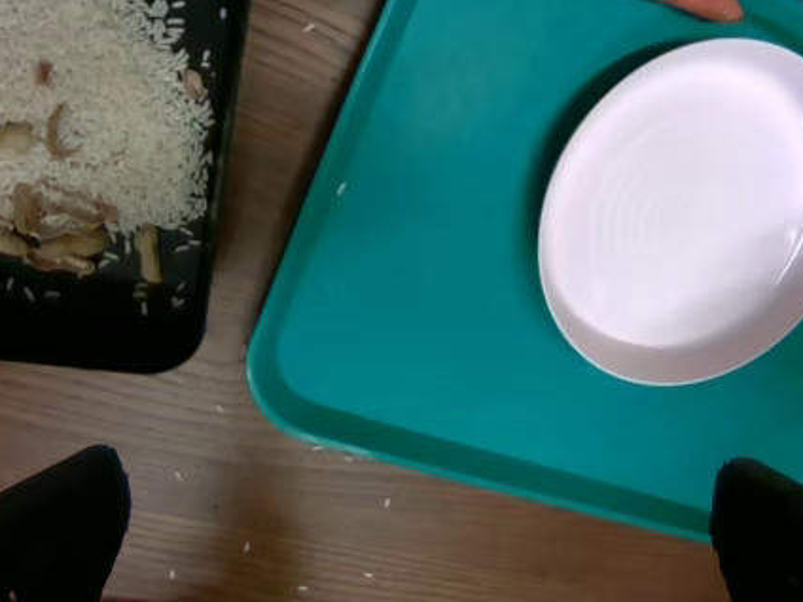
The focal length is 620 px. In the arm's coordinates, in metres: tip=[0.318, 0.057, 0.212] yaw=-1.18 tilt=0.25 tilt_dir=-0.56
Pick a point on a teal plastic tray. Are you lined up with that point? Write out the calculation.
Teal plastic tray: at (417, 368)
Spot straight below the gripper: (331, 197)
Error right in the picture ~ 0.045 m
Error up in the picture ~ -0.096 m
Picture right, in the arm's axes = (cos(yaw), sin(yaw)) = (cos(-1.18), sin(-1.18)) = (0.381, -0.925)
Picture up, in the arm's axes = (-sin(yaw), cos(yaw)) = (0.925, 0.381)
Move = error right * picture right + error up * picture up = 0.045 * (0.381, -0.925) + (-0.096) * (0.925, 0.381) = (-0.072, -0.078) m
New position = tip + move = (0.318, 0.057) + (-0.072, -0.078) = (0.246, -0.021) m
Distance to move = sqrt((-0.072)**2 + (-0.078)**2) = 0.106 m
Lined up (within 0.02 m)? 0.106 >= 0.02, so no
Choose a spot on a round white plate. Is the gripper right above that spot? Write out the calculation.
Round white plate: at (699, 207)
Spot straight below the gripper: (331, 197)
Error right in the picture ~ 0.199 m
Error up in the picture ~ -0.010 m
Picture right, in the arm's axes = (cos(yaw), sin(yaw)) = (cos(-1.18), sin(-1.18)) = (0.381, -0.925)
Picture up, in the arm's axes = (-sin(yaw), cos(yaw)) = (0.925, 0.381)
Move = error right * picture right + error up * picture up = 0.199 * (0.381, -0.925) + (-0.010) * (0.925, 0.381) = (0.067, -0.188) m
New position = tip + move = (0.318, 0.057) + (0.067, -0.188) = (0.385, -0.131) m
Distance to move = sqrt(0.067**2 + (-0.188)**2) = 0.200 m
Lined up (within 0.02 m)? 0.200 >= 0.02, so no
